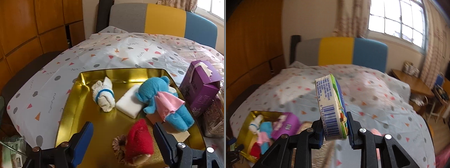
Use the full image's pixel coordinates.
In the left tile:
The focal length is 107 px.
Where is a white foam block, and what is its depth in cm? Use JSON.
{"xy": [129, 102], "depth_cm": 26.1}
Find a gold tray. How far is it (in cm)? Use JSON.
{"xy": [71, 112], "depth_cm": 24.1}
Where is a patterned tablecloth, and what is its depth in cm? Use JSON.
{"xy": [123, 54], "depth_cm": 48.7}
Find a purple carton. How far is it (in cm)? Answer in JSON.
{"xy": [200, 86], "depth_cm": 19.0}
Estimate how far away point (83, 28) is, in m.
1.228
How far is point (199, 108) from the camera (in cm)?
22.2
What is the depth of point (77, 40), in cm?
121.5
